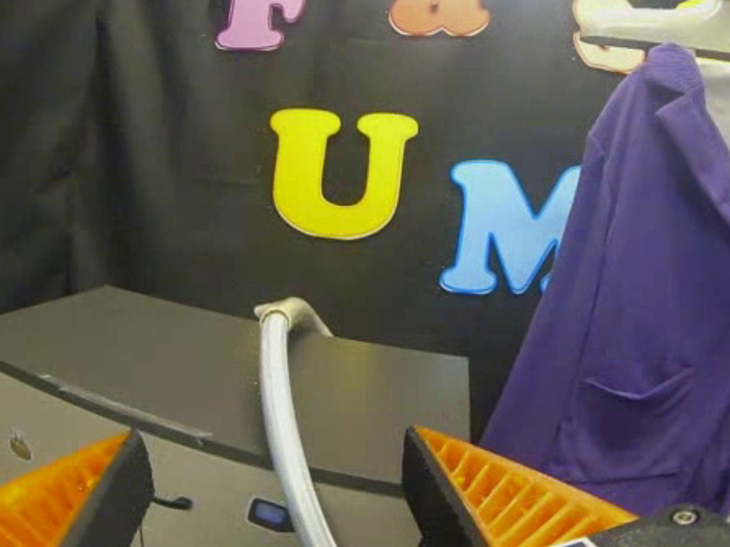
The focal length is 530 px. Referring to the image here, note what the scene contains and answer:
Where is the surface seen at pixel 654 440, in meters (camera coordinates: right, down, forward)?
(0.319, 0.213, 0.497)

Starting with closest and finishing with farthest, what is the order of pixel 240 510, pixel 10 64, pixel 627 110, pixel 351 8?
pixel 240 510 → pixel 627 110 → pixel 10 64 → pixel 351 8

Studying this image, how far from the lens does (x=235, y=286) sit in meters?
1.137

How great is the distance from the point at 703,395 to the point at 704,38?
1.474 feet

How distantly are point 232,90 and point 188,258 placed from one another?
447mm

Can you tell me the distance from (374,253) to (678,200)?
0.714 m

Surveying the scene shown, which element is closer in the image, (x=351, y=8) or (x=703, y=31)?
(x=703, y=31)

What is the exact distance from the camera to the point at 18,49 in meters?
0.873

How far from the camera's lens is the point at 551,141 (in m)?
1.061

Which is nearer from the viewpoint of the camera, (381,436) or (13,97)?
(381,436)

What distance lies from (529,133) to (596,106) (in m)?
0.176

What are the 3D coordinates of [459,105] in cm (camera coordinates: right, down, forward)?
(21.2, -40.3, 108.2)

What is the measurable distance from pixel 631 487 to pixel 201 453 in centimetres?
45.0

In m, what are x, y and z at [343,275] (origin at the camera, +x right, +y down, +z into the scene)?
(-0.044, 0.005, 1.131)

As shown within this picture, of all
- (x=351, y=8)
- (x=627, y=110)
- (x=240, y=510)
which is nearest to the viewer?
(x=240, y=510)

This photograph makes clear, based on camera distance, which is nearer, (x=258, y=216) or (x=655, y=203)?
(x=655, y=203)

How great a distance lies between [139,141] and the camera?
1.076 m

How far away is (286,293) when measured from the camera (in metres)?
1.136

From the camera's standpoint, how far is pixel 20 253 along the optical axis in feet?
3.216

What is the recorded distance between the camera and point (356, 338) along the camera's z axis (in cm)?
113.8

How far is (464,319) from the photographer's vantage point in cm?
111.1

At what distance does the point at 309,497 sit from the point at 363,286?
2.614 feet

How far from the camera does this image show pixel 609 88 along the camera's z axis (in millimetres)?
1038
